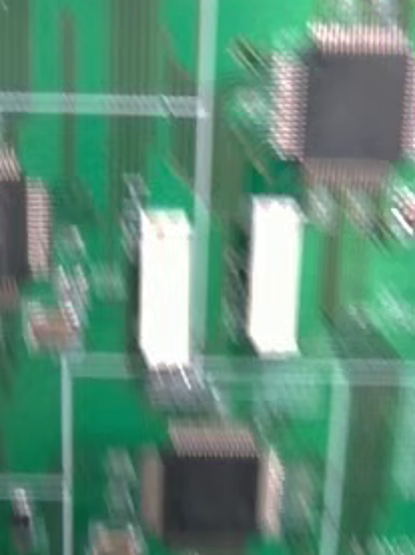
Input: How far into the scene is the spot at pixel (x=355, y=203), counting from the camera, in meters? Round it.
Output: That's 0.07 meters.
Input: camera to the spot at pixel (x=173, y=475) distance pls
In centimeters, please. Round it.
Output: Roughly 8 centimeters.
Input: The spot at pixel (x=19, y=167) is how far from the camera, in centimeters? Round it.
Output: It's roughly 7 centimeters from the lens.
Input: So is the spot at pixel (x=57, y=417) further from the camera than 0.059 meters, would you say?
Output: Yep
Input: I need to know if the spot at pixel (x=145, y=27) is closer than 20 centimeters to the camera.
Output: Yep
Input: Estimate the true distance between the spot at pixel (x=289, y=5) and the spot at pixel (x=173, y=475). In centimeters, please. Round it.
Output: approx 4 centimeters
